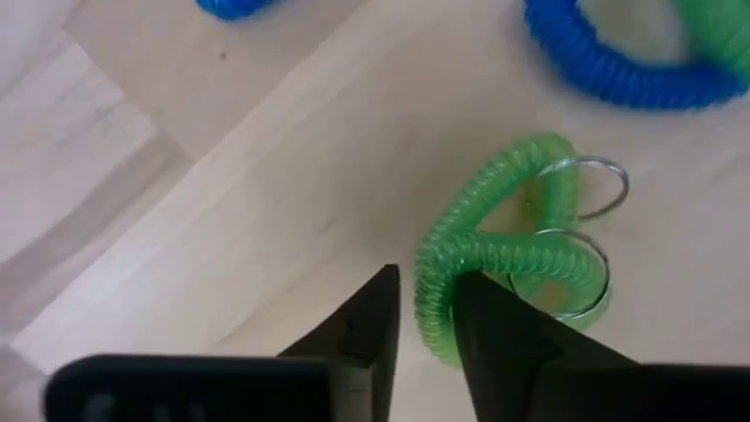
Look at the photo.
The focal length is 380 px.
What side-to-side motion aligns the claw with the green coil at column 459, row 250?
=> 1.0 centimetres to the right
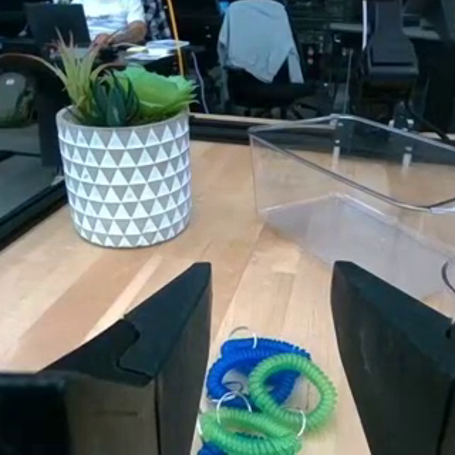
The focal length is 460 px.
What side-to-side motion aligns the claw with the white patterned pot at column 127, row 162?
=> 10.6 centimetres to the left
